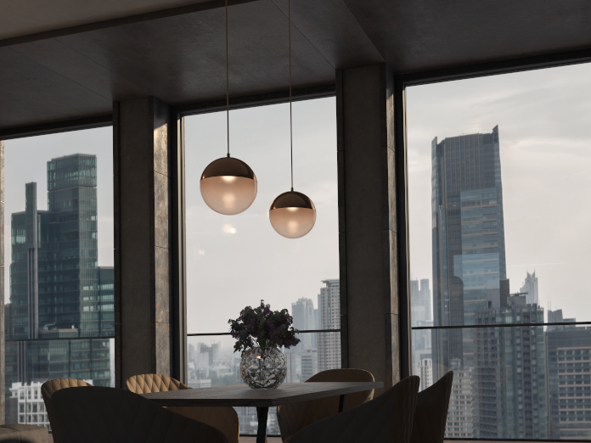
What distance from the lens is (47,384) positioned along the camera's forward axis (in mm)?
3256

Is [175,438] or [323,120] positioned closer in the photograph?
[175,438]

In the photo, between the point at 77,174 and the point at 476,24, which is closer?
the point at 476,24

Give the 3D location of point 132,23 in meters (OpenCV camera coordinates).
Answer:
(-1.00, -1.21, 4.97)

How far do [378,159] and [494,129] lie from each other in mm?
869

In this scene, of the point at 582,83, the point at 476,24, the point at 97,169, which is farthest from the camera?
the point at 97,169

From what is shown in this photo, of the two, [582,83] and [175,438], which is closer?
[175,438]

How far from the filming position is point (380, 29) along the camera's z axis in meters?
5.02

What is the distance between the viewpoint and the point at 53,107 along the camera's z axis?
654 centimetres

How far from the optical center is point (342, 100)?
5.63m

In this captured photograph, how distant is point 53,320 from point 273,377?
392cm

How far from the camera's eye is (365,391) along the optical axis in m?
4.30

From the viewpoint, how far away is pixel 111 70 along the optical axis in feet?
18.8

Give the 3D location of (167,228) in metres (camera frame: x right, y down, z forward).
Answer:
(-1.03, 0.07, 6.24)

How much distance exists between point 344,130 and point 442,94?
2.56ft

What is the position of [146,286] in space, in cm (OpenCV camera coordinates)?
(-118, 52, 605)

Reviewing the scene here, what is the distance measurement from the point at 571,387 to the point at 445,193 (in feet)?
5.44

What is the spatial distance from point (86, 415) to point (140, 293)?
3745 millimetres

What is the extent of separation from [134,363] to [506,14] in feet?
12.2

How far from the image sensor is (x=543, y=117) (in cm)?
535

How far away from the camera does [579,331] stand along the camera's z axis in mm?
5005

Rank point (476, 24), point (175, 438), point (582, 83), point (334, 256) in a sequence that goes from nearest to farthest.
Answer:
1. point (175, 438)
2. point (476, 24)
3. point (582, 83)
4. point (334, 256)

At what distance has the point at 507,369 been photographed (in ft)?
16.9
